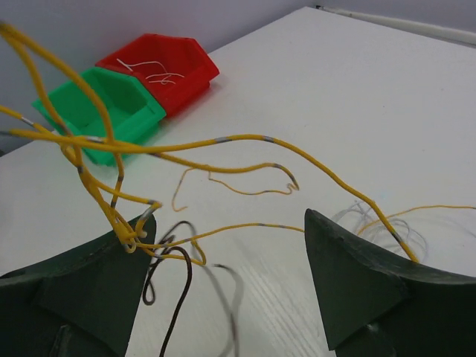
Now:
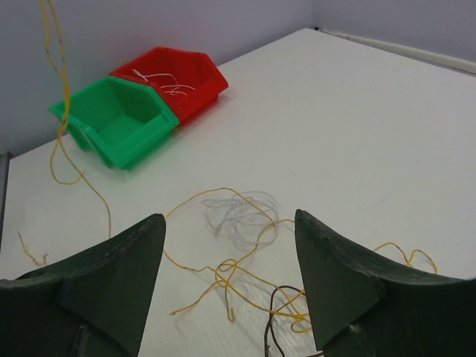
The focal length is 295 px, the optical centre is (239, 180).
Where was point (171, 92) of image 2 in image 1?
[162, 81]
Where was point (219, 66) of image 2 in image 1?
[211, 52]
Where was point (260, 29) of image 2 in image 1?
[256, 10]
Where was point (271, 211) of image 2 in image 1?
[258, 209]
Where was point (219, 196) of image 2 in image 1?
[204, 193]
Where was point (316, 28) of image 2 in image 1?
[317, 6]
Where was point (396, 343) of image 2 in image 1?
on the gripper
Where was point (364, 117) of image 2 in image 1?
[365, 103]
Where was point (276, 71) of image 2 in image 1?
[271, 54]
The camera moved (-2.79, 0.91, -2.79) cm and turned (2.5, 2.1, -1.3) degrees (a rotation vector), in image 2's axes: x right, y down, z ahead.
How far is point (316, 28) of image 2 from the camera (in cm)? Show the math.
Match in image 1: (317, 6)
Lens distortion: small
Corrected for the turn = (317, 6) rotated by (-2.5, -2.1, 1.3) degrees = (307, 26)
Disparity in x = 307 - 316 = -9 px, too small to triangulate
Depth ≈ 74.5 cm
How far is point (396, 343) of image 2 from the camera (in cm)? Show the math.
Match in image 1: it moves with the camera, so can't triangulate
Depth ≈ 5.8 cm
